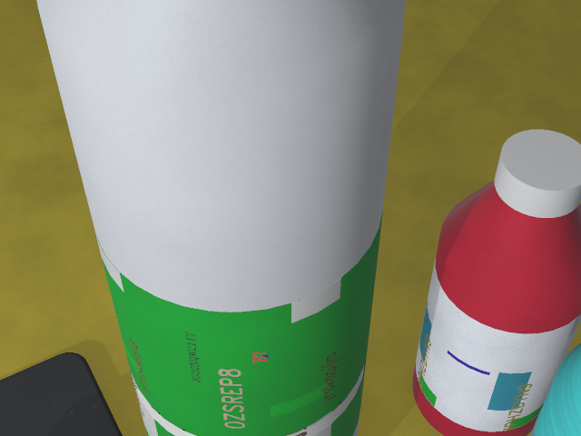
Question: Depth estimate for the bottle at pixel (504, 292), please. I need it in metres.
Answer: From where the picture was taken, the bottle at pixel (504, 292) is about 0.297 meters away.

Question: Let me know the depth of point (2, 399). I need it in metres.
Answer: In this image, the depth of point (2, 399) is roughly 0.379 meters.

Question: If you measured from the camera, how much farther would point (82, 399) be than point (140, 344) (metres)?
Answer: The camera's distance to point (82, 399) is greater than its distance to point (140, 344) by 0.116 meters.

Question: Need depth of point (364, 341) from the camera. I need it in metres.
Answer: From the viewpoint of this photo, point (364, 341) is 0.288 meters away.

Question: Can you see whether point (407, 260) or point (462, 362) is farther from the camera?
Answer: In terms of distance to the camera, between point (407, 260) and point (462, 362) the larger belongs to point (407, 260).

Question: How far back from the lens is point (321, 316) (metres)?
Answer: The distance between the lens and point (321, 316) is 0.244 meters.

